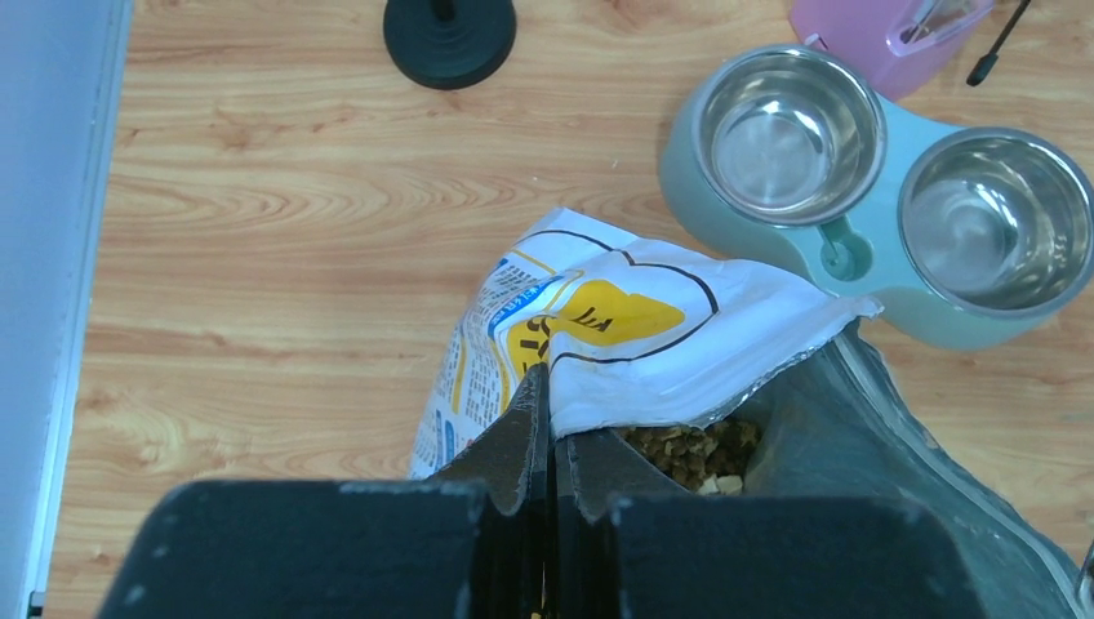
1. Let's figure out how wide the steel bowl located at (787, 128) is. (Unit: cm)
Probably around 13.0 cm.
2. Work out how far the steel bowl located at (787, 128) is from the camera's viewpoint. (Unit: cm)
42.3 cm.
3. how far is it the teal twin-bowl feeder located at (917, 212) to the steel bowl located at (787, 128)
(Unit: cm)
Best guess: 11.4 cm.
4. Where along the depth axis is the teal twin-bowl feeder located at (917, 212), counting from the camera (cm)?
I'd say 41.1 cm.
